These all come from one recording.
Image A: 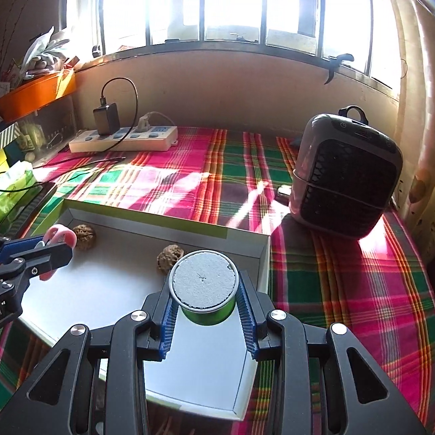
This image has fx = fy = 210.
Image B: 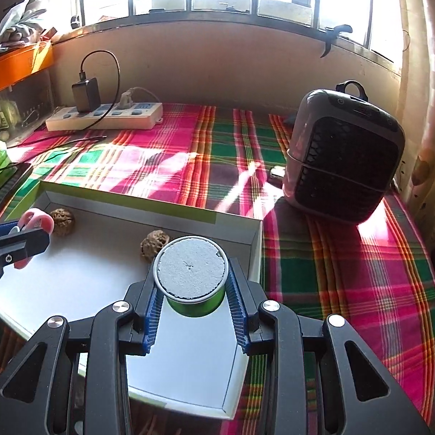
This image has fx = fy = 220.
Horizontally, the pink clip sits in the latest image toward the left.
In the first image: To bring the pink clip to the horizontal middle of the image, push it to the right.
